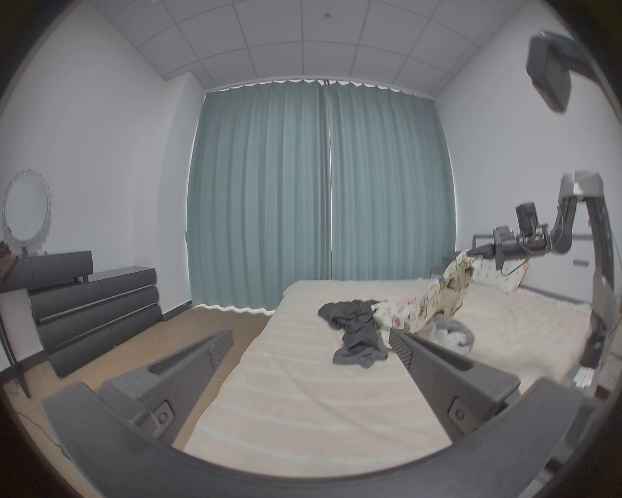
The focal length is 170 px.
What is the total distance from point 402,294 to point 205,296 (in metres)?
2.040

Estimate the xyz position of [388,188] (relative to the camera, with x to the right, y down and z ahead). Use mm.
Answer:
(865, -665, 1690)

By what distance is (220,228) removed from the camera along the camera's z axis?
67.02 inches

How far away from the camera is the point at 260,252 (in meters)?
1.725

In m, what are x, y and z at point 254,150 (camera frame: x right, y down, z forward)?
(-0.624, -1.089, 1.654)

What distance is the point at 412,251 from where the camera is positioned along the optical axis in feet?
5.649

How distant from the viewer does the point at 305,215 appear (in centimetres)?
169.0

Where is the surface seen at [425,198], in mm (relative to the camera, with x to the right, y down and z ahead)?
(1366, -591, 1702)

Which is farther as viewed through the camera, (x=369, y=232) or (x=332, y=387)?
(x=369, y=232)

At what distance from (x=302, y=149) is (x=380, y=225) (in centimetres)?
117.4

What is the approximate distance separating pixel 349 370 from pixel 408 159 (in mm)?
2169

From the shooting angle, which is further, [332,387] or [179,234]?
[179,234]

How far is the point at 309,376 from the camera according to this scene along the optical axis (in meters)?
0.402

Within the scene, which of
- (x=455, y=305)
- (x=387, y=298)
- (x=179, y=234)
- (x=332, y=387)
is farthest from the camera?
(x=179, y=234)

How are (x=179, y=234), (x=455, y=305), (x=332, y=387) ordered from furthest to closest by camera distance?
1. (x=179, y=234)
2. (x=455, y=305)
3. (x=332, y=387)

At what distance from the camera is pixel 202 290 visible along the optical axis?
1.751m

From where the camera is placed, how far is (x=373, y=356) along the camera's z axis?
1.505ft

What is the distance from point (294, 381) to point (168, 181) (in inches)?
80.10

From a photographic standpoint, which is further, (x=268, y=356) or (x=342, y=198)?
(x=342, y=198)

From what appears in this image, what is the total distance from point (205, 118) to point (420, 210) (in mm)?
2926

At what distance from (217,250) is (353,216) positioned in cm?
151.9

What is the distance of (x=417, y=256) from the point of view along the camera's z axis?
172.9 cm

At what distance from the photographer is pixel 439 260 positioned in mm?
1777
